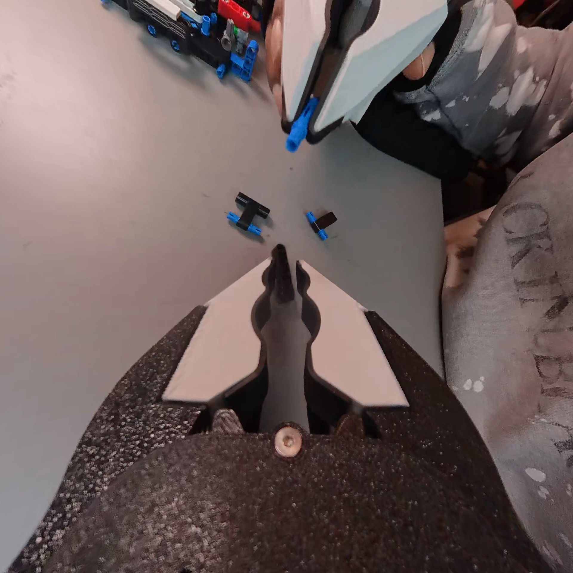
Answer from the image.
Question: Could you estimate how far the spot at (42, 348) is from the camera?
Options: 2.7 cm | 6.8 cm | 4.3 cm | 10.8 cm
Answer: 10.8 cm

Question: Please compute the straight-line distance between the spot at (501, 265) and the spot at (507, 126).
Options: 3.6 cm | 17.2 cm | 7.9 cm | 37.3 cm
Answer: 17.2 cm

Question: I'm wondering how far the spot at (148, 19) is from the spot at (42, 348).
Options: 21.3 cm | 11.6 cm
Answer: 21.3 cm

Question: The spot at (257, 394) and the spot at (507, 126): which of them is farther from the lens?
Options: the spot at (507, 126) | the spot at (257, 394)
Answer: the spot at (507, 126)

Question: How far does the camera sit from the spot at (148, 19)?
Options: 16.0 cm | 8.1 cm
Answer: 16.0 cm

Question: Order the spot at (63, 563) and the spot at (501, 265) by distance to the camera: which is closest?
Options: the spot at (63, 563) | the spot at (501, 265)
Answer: the spot at (63, 563)

